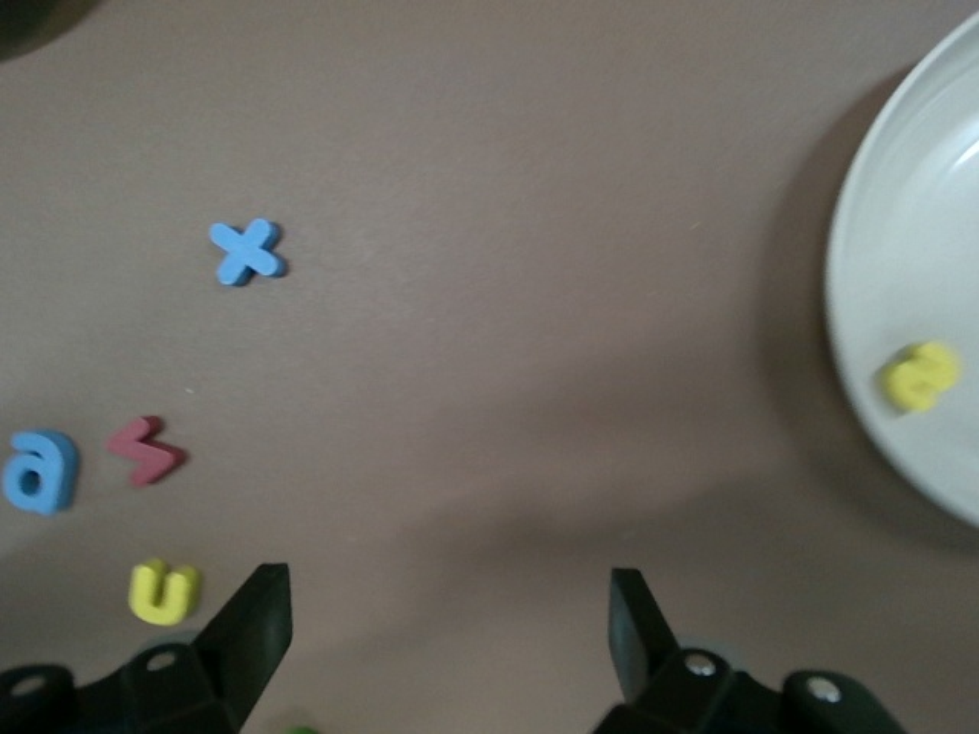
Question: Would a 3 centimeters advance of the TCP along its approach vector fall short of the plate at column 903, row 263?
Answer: yes

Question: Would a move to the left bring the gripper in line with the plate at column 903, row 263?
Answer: no

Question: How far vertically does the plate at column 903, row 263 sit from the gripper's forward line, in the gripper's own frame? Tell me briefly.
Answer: Looks like 9.2 centimeters up.

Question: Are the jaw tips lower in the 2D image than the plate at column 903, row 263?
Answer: Yes.

